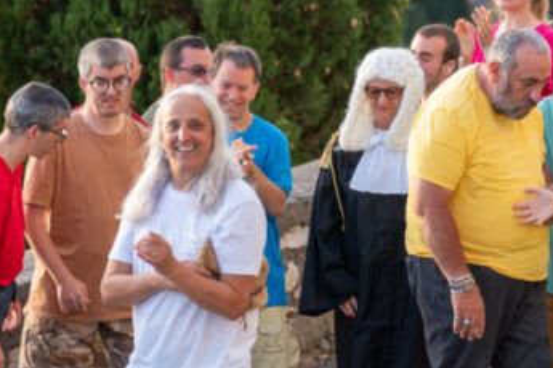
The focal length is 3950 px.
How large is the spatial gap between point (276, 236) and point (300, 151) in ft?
30.3

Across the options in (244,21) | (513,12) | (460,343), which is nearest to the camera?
(460,343)

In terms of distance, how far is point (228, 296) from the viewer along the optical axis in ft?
37.1

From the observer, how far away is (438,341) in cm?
1299

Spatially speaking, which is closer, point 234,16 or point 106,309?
point 106,309

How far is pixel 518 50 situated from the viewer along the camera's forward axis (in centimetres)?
1247

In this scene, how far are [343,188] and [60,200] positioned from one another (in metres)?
1.14

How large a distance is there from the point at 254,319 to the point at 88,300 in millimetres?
2424

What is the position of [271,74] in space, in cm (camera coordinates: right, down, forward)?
(-3, -64, 2298)

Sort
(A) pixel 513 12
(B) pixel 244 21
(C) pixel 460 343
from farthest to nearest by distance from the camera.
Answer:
(B) pixel 244 21 → (A) pixel 513 12 → (C) pixel 460 343

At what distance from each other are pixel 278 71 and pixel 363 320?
28.1 feet

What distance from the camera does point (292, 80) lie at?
2353cm

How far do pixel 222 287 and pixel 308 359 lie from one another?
22.5 feet

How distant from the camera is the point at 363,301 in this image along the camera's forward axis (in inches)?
577

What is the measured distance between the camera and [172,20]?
23044 mm

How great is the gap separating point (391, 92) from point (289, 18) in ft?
29.7

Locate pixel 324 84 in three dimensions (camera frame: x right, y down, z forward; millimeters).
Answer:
(293, -610, 24073)

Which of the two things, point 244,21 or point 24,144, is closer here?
point 24,144

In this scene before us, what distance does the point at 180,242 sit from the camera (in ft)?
37.6

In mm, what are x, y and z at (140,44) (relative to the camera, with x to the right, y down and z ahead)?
(-792, -815, 22968)

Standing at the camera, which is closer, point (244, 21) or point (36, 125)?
point (36, 125)

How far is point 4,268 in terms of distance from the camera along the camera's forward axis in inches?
526

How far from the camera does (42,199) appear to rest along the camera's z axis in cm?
1412
